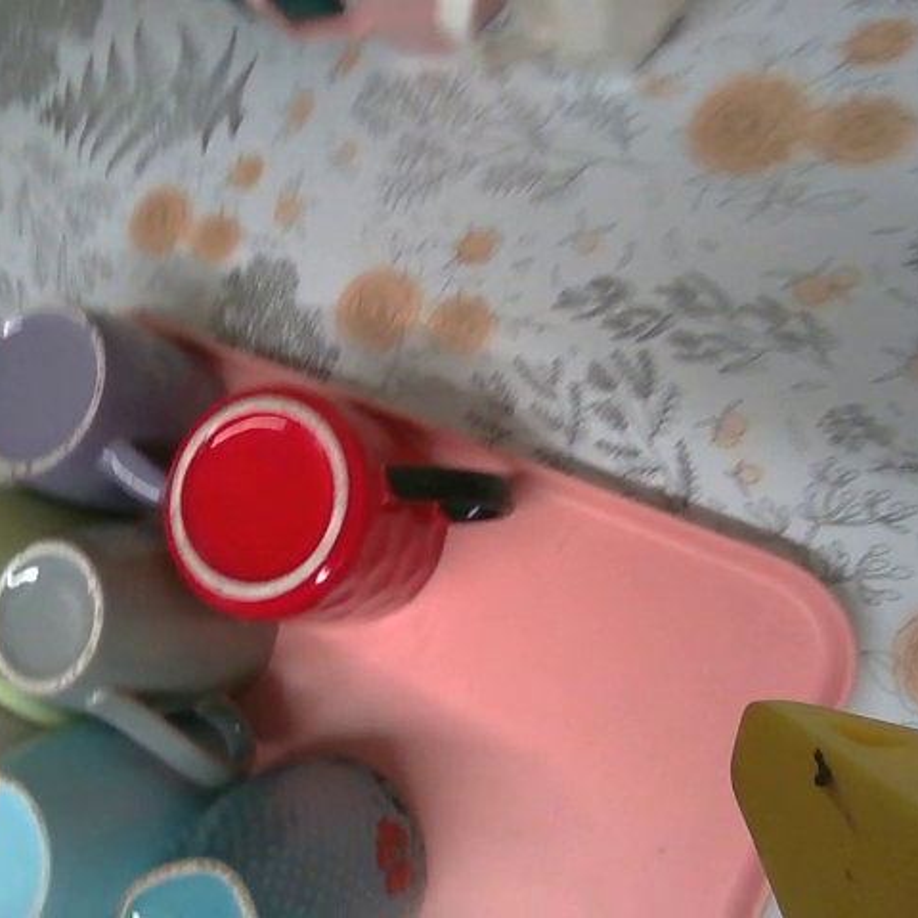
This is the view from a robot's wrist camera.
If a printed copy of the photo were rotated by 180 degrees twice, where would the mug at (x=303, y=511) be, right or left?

left

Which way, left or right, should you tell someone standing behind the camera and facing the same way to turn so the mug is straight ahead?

left

